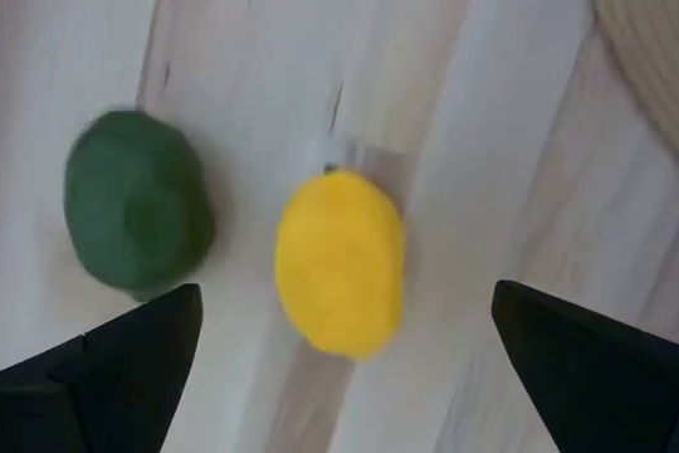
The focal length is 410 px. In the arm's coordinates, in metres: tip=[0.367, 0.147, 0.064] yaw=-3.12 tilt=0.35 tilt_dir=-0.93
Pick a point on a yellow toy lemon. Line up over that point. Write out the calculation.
Yellow toy lemon: pixel (340, 232)
Spot straight below the gripper: (356, 284)
Error right in the picture ≈ -0.005 m
Error up in the picture ≈ 0.017 m
Picture right, in the arm's axes = (cos(yaw), sin(yaw)) = (cos(-3.12), sin(-3.12)) = (-1.000, -0.022)
Picture up, in the arm's axes = (-sin(yaw), cos(yaw)) = (0.022, -1.000)
Move = error right × picture right + error up × picture up = -0.005 × (-1.000, -0.022) + 0.017 × (0.022, -1.000) = (0.005, -0.017) m
Target = tip + move = (0.367, 0.147) + (0.005, -0.017) = (0.372, 0.130) m
Distance to move = √(0.005² + (-0.017)²) = 0.018 m
Lined up before moving (within 0.02 m)? 0.018 < 0.02, so yes
